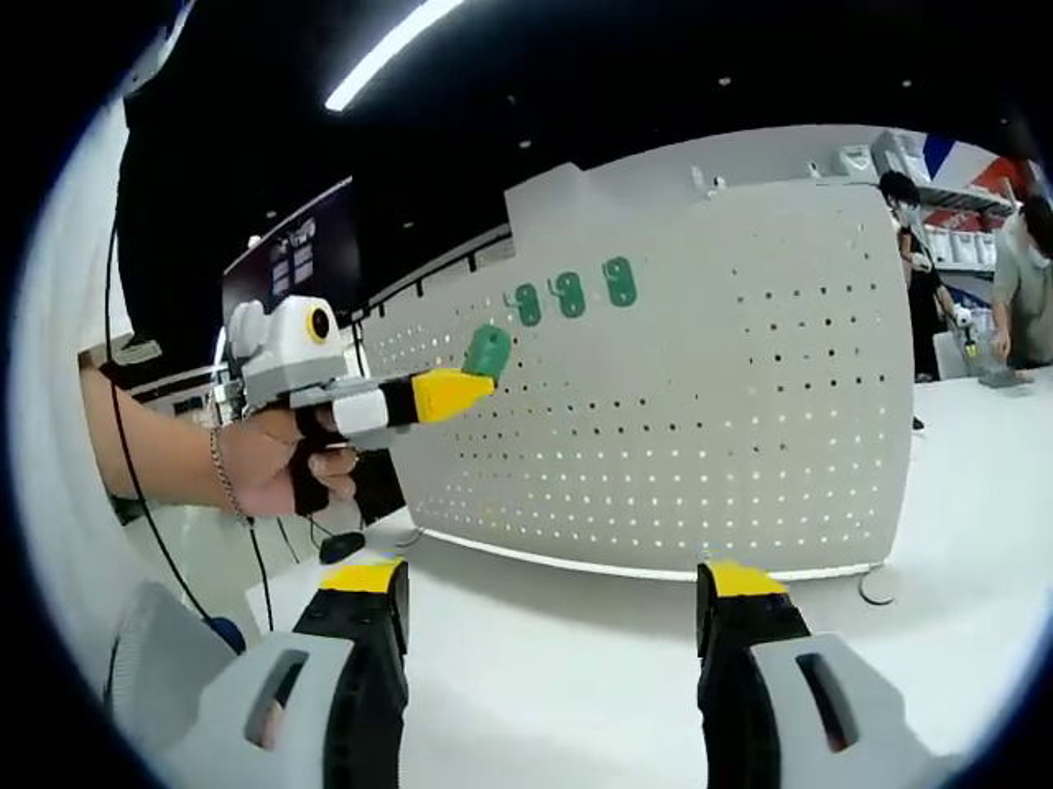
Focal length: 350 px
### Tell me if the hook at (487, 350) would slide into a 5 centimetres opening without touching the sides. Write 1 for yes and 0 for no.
1

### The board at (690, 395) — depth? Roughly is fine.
about 29 centimetres

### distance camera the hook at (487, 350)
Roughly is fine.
about 21 centimetres

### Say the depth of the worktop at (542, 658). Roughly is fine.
about 27 centimetres

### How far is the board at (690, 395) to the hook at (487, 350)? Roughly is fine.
about 19 centimetres

